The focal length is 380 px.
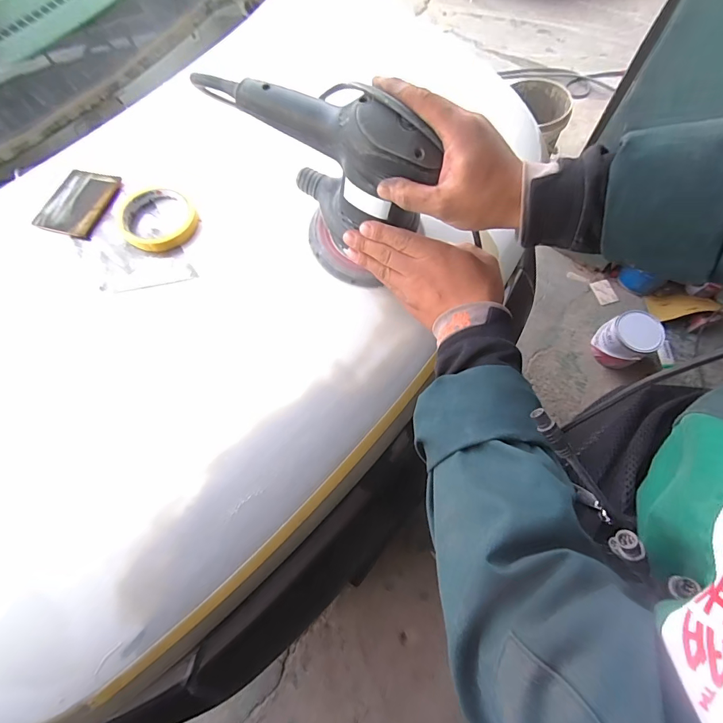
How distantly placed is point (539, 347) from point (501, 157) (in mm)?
1266

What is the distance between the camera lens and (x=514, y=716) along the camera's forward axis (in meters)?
0.171

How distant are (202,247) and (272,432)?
0.245 metres

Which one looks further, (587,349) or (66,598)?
(587,349)

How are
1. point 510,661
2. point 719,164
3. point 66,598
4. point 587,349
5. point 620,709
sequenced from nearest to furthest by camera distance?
point 620,709 < point 510,661 < point 719,164 < point 66,598 < point 587,349

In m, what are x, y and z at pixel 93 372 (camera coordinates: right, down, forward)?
(-0.305, 0.013, 0.430)

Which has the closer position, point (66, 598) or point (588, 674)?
point (588, 674)

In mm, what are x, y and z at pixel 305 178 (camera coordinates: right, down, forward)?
(-66, -215, 444)

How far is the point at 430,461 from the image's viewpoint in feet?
1.048

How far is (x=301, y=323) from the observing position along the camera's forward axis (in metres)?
0.450

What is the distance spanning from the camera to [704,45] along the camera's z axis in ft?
2.839

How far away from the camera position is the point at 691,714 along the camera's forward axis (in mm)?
130

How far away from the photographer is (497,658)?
18.9cm

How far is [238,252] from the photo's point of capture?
465 mm

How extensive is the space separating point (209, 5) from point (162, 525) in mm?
896

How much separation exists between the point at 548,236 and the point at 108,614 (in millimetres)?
534

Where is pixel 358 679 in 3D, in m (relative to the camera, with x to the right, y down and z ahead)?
(-0.008, 0.928, 1.104)

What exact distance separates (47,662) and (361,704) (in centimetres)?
104.6

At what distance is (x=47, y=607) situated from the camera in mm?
359

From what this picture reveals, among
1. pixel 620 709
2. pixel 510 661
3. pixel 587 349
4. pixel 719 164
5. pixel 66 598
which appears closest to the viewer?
pixel 620 709

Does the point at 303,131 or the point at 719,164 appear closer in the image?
the point at 719,164

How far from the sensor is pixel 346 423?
429 mm

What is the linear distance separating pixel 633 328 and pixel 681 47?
73.6 cm
